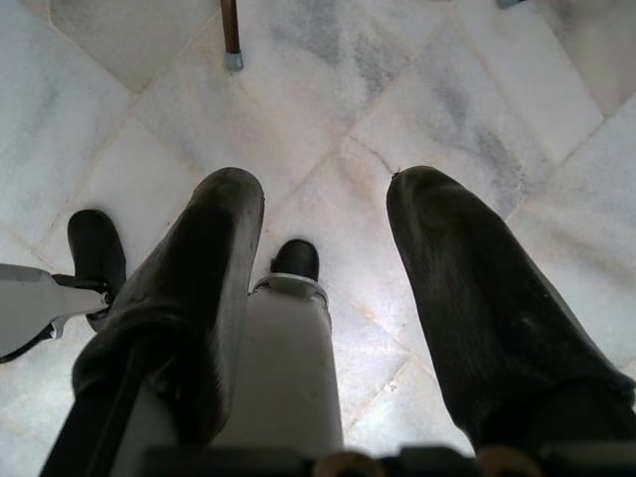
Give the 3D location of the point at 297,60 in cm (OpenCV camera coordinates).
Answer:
(-2.8, -26.3, 62.0)

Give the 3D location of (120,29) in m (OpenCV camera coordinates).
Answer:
(-0.298, -0.305, 0.609)

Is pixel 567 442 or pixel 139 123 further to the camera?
pixel 139 123

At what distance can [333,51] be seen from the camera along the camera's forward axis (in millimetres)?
621

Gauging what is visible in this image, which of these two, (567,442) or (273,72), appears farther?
(273,72)

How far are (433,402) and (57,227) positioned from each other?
657 mm

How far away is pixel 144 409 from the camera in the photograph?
0.068 meters

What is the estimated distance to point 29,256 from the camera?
24.45 inches

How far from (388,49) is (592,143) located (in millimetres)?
368

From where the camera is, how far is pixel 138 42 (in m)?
0.610

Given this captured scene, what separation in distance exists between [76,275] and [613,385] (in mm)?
651

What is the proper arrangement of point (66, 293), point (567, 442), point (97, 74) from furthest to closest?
point (97, 74), point (66, 293), point (567, 442)

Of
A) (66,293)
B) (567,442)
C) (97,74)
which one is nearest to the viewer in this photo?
(567,442)

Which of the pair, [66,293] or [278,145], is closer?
[66,293]

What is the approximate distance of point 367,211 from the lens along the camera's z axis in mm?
631

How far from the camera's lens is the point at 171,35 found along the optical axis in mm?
611

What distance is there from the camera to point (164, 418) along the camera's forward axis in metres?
0.074

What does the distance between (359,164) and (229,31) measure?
0.881 ft

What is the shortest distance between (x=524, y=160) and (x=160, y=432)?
68.9cm

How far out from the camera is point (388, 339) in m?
0.636

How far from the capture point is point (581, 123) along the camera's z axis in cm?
64.2

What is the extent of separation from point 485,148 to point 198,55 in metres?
0.473

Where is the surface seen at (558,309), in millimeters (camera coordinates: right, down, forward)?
(48, 16, 78)
